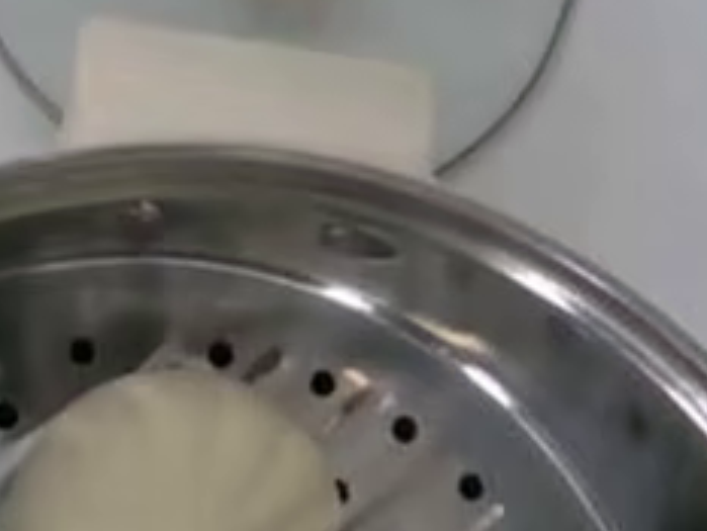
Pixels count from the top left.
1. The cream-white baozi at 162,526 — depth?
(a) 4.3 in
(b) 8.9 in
(b)
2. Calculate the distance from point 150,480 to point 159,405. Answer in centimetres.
1.8 cm
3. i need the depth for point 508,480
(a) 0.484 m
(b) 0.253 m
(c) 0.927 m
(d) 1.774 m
(b)
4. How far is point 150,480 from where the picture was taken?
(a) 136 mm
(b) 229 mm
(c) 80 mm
(b)
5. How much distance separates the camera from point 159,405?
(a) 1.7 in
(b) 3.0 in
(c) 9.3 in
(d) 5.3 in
(c)
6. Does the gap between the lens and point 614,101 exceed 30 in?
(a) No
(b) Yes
(a)
